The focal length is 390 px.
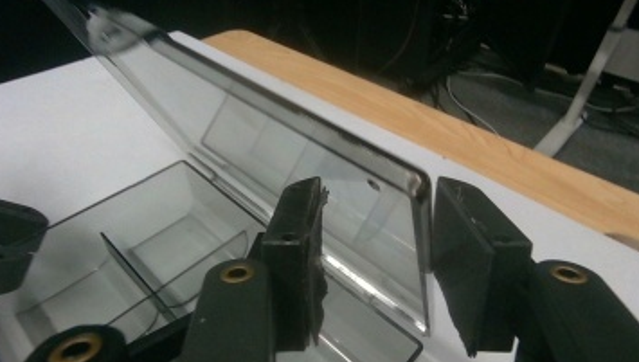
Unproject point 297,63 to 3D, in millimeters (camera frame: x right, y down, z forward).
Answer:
(-27, -150, 509)

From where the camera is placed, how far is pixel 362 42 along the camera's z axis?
1602mm

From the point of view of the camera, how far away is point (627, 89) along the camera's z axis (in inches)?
65.38

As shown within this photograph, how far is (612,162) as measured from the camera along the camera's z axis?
4.434ft

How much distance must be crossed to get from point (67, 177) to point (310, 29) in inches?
57.81

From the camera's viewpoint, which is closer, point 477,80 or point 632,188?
point 632,188

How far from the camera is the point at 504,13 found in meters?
1.652

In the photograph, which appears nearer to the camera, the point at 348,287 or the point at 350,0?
the point at 348,287

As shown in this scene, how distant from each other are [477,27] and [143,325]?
2007mm

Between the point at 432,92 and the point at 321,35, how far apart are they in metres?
0.542

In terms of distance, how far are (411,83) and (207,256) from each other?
1594 millimetres

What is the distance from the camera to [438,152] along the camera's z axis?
373mm

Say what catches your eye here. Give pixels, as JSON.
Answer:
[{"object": "raised lid", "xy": [256, 144]}]

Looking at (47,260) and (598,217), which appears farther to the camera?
(598,217)

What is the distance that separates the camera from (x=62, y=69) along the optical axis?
0.444 metres

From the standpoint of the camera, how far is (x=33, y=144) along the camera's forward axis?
1.108ft

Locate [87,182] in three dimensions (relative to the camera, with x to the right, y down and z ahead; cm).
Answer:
(-17.4, 0.2, 30.2)

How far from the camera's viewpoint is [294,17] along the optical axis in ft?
5.174
